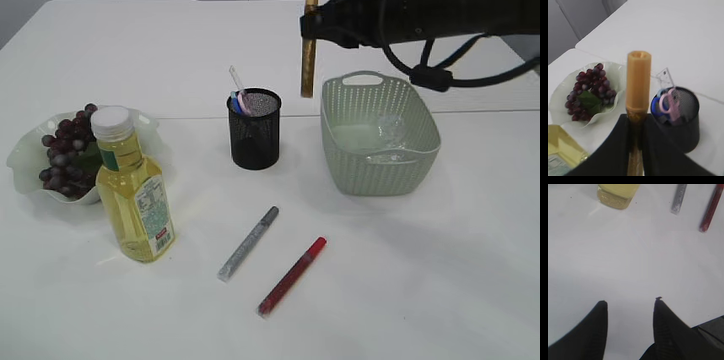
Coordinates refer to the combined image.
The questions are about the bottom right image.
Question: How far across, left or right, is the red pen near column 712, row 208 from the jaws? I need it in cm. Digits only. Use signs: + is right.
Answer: 16.3

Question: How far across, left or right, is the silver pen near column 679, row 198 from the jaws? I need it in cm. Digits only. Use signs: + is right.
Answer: 9.3

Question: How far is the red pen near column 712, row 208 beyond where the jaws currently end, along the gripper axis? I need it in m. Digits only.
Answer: 0.276

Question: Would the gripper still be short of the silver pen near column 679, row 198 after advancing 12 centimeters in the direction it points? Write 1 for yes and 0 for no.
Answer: 1

